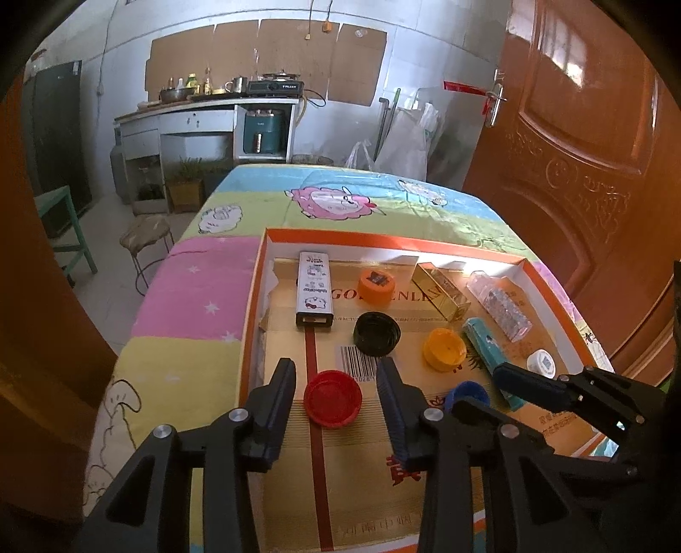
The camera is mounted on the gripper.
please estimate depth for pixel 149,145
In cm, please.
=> 109.4 centimeters, roughly.
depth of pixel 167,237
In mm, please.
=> Estimated at 1199 millimeters.
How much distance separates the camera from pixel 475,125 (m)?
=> I'd estimate 1.021 meters.
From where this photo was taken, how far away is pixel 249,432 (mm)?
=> It's 73 millimeters away.
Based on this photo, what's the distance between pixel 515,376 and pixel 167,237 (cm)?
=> Roughly 154.8 centimeters in a straight line.
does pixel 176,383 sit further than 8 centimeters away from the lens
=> Yes.
